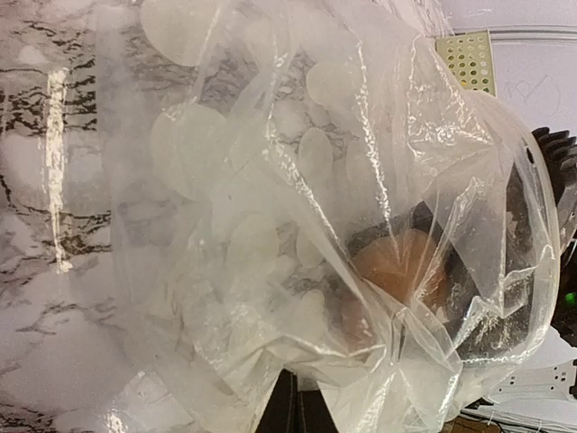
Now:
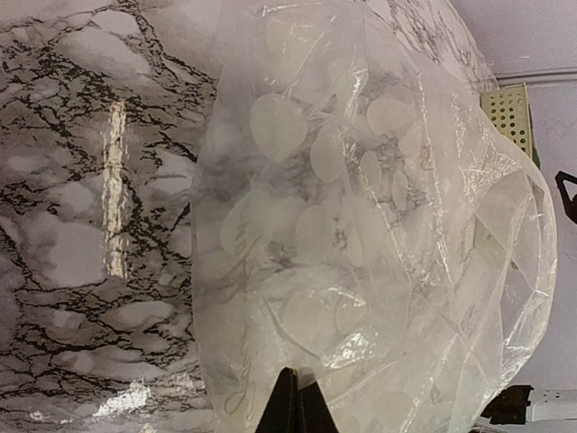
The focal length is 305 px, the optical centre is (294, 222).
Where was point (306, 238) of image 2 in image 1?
[110, 202]
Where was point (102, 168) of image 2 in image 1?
out of view
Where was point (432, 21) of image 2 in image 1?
out of view
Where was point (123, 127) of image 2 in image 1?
out of view
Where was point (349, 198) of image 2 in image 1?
[204, 134]
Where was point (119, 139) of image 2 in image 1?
out of view
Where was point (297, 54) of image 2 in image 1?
out of view
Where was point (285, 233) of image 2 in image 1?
[67, 195]
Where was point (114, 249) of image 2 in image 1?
out of view
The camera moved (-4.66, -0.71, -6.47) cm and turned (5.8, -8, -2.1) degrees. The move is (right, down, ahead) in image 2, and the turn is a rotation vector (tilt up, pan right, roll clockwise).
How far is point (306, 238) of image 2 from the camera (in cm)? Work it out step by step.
In image 1: (110, 202)
Lens distortion: too large to triangulate
Estimated depth ≈ 14.7 cm
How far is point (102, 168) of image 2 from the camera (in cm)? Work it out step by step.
In image 1: out of view, so can't triangulate
Estimated depth ≈ 8.4 cm
